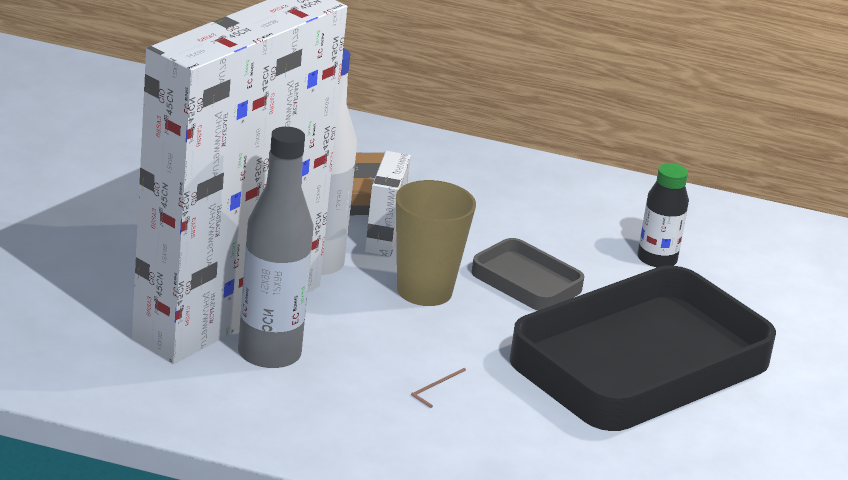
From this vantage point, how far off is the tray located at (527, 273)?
Roughly 2.36 metres.

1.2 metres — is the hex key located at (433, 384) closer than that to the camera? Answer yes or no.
No.

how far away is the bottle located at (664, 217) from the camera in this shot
Roughly 2.37 metres.

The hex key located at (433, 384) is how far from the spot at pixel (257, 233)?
Roughly 0.22 metres.

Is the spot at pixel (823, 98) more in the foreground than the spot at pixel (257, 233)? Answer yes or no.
No.

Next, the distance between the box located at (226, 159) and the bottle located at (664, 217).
Roughly 0.51 metres.

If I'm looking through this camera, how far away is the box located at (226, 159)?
Roughly 2.10 metres.

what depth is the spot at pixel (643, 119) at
Roughly 2.81 metres.

